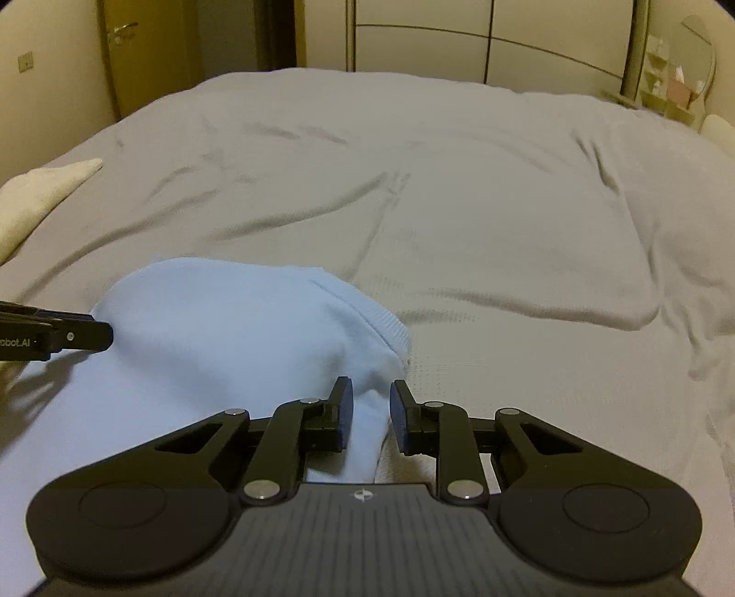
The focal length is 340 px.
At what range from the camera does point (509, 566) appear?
0.037 meters

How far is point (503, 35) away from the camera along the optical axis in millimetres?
1412

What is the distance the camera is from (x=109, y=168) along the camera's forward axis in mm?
428

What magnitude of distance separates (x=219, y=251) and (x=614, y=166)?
59.4cm

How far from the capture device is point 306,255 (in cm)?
28.8

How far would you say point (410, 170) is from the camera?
1.336ft

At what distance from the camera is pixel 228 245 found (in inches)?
11.65

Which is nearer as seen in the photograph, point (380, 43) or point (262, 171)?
point (262, 171)

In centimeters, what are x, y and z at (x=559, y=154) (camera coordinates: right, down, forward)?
(33.5, -27.9, 48.0)

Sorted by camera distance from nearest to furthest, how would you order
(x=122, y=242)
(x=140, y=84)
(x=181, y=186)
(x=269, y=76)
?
(x=122, y=242) < (x=181, y=186) < (x=269, y=76) < (x=140, y=84)

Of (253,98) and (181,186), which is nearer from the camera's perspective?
(181,186)

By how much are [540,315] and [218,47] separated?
337.3cm

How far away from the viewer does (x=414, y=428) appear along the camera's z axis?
95mm

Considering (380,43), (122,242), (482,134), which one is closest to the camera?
(122,242)

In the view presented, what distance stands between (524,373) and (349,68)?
2.223 meters

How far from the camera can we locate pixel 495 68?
158.2cm

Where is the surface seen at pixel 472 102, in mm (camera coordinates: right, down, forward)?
(255, -511, 684)

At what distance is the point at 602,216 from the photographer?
35.5 centimetres

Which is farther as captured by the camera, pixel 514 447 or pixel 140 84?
pixel 140 84

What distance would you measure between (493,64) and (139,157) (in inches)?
80.34

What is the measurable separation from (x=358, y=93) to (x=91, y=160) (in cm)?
59.2

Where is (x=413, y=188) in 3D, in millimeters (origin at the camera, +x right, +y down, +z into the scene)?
(55, -147, 378)

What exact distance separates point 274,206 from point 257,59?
3.019 metres
